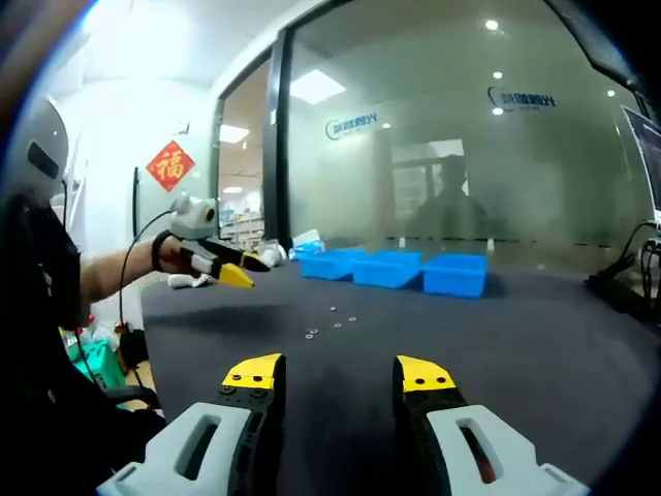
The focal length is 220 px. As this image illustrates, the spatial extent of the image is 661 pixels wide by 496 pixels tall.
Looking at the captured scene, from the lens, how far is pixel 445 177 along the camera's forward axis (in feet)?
1.911

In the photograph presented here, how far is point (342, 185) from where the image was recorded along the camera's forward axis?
2.693ft

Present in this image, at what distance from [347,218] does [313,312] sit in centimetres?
55.2

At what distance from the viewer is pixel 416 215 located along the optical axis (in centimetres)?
66.3

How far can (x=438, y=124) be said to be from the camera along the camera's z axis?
0.554 m

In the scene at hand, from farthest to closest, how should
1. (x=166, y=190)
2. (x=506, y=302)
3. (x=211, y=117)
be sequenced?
(x=211, y=117) > (x=166, y=190) > (x=506, y=302)

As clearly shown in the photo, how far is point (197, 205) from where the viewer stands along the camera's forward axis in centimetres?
28.0

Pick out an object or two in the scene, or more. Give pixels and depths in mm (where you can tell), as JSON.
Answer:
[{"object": "glass wall", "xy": [444, 145]}, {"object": "red diamond-shaped sign", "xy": [170, 165], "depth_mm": 1250}]

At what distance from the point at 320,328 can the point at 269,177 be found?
932mm

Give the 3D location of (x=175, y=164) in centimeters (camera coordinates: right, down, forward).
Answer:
(-133.4, -72.6, 127.6)

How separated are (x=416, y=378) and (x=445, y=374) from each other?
14 millimetres

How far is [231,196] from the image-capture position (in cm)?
150.8

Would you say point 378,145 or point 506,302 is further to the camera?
point 378,145

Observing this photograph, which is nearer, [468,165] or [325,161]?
[468,165]

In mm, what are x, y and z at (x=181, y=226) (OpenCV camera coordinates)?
(-244, -43, 269)

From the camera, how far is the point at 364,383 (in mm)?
163

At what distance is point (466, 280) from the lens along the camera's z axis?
329 millimetres

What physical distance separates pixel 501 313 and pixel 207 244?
477 millimetres
